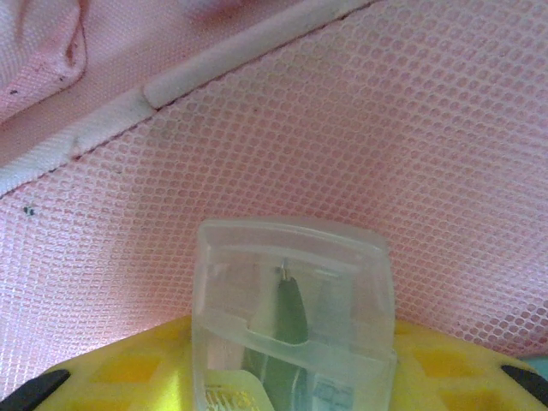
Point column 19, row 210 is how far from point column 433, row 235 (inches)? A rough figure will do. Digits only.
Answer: 4
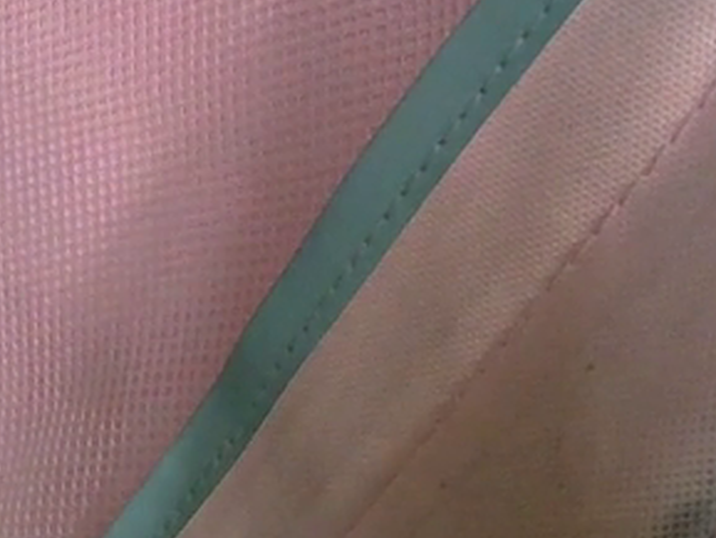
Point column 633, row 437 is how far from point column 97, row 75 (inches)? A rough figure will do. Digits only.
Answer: 4
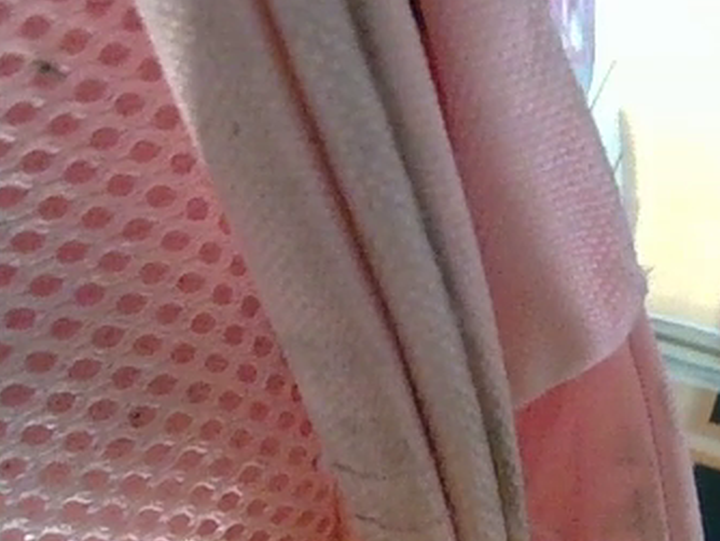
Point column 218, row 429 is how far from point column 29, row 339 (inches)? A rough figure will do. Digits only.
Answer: 1
